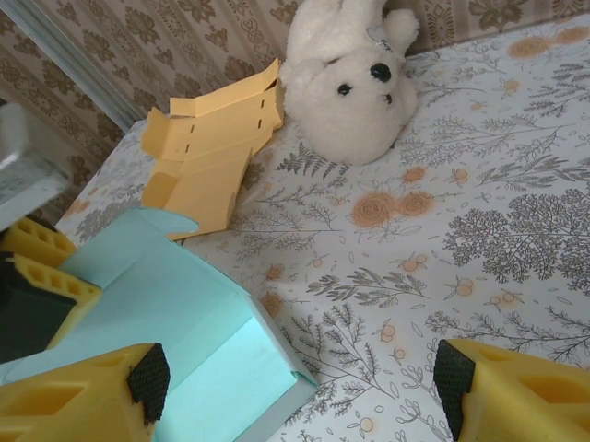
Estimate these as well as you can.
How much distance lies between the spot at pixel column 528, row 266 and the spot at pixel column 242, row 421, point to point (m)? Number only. 0.254
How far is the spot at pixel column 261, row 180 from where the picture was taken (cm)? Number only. 47.7
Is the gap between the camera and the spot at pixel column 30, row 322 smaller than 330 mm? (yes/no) yes
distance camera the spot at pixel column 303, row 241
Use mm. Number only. 381
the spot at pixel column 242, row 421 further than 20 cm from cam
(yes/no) yes
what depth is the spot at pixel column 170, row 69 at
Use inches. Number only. 28.2
